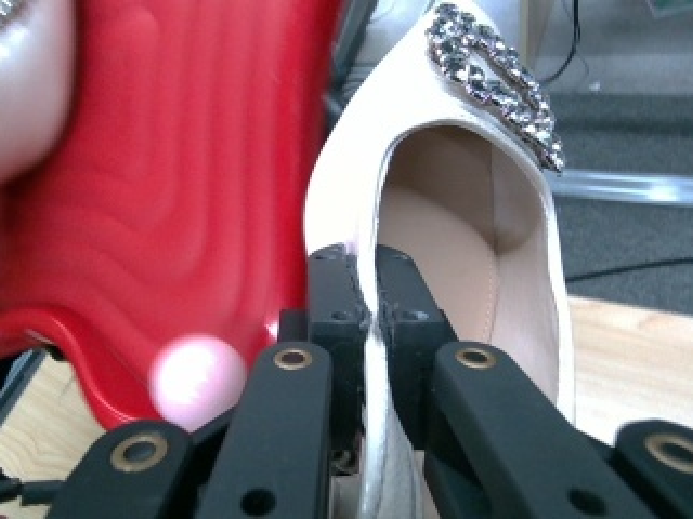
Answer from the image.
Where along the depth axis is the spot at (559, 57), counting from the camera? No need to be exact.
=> 156 cm
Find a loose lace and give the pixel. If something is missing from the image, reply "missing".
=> missing
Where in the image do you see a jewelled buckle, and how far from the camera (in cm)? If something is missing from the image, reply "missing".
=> (497, 83), 13 cm
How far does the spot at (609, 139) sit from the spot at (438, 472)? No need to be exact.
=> 150 cm
